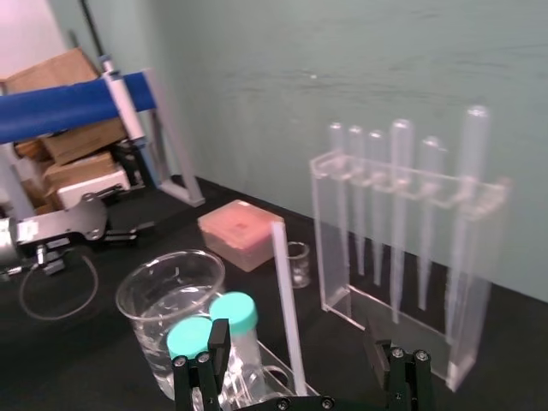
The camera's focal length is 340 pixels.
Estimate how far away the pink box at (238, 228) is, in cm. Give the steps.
Real span ≈ 9.6 cm
Edges: (226, 259), (249, 204)
Span in pixels = √((249 - 226)² + (259 - 204)²) = 60 px
Depth = focal length × real span / span in pixels = 340 × 9.6 / 60 = 54.4 cm
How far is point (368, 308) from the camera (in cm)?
38.8
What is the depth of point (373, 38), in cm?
65.2
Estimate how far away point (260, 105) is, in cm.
98.6
